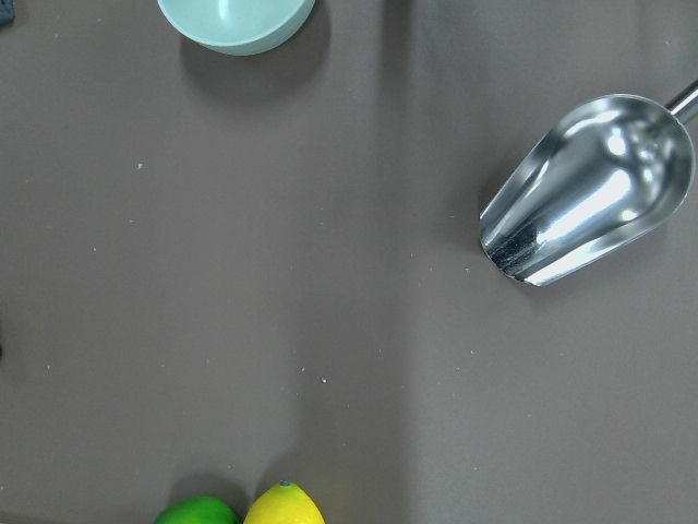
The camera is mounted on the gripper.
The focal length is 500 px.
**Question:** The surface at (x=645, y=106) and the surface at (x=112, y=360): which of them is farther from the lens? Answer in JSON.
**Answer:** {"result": "surface at (x=112, y=360)"}

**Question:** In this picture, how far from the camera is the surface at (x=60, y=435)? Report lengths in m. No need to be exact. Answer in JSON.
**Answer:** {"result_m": 0.44}

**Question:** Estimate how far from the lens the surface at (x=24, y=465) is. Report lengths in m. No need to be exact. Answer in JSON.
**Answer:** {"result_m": 0.45}

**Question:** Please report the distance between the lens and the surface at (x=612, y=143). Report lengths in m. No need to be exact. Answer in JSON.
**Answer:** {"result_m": 0.35}

